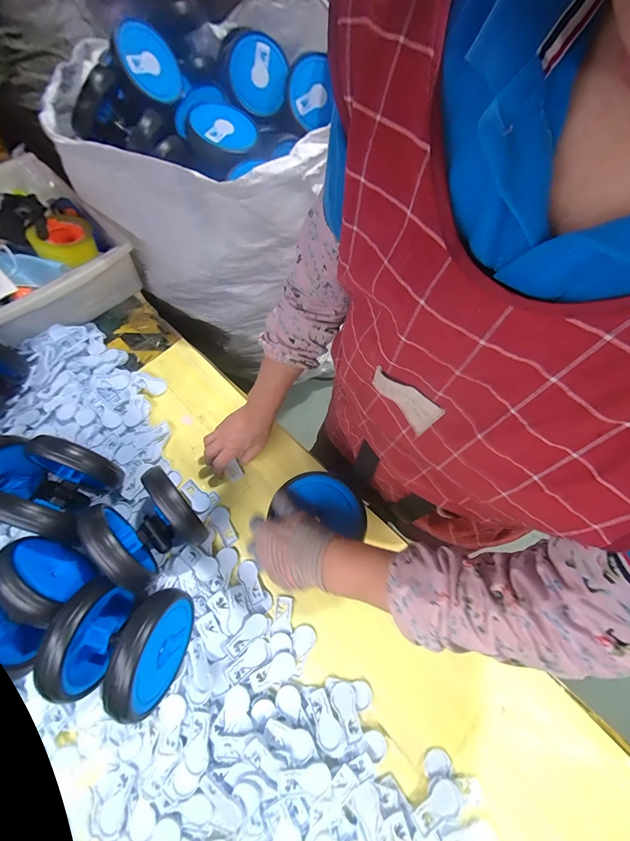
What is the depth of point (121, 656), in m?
0.34
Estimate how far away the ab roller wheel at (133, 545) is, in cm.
47.4
